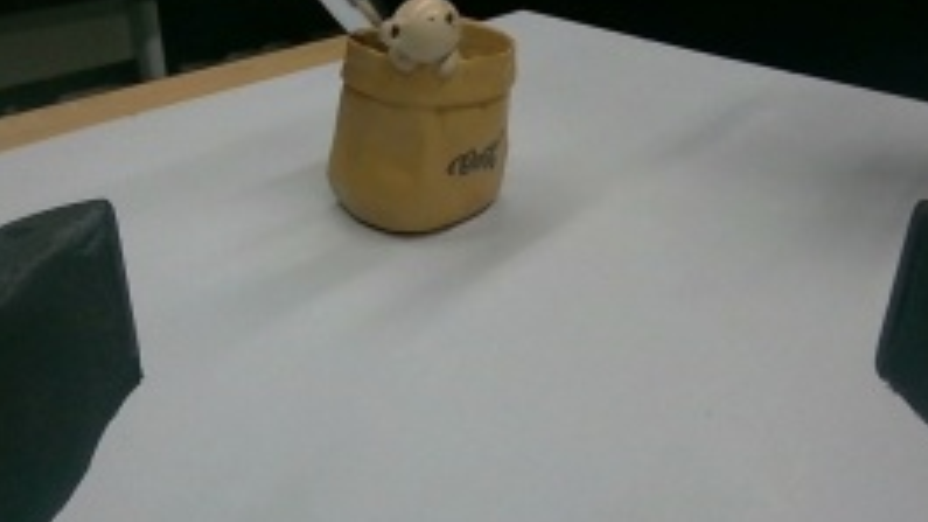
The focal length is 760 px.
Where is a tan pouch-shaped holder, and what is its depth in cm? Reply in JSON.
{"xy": [414, 166], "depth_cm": 32.3}
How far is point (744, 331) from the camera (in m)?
0.293
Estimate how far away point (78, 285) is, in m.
0.069
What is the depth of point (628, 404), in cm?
25.3
